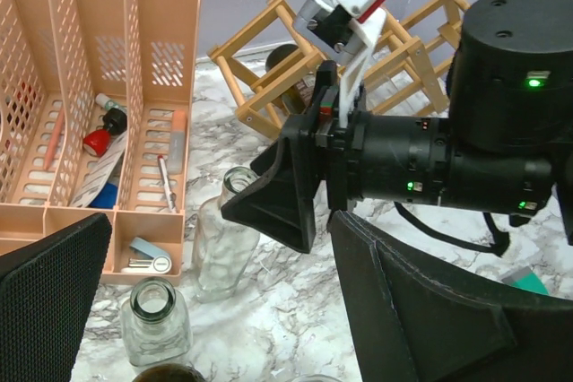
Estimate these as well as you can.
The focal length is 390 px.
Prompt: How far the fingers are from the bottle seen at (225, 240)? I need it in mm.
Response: about 238 millimeters

